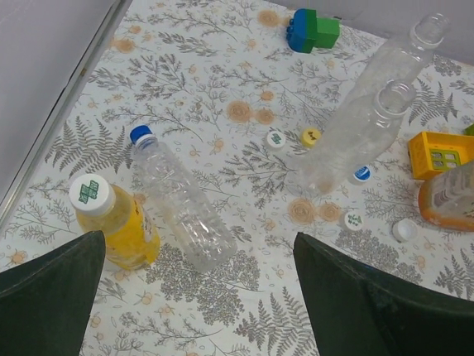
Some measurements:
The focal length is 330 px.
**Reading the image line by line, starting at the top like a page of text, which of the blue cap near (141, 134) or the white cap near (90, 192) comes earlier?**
the blue cap

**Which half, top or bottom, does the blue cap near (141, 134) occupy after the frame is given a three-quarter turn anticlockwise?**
top

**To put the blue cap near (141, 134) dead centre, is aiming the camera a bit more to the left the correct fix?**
yes

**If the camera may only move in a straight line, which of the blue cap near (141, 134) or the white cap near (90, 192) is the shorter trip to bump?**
the white cap

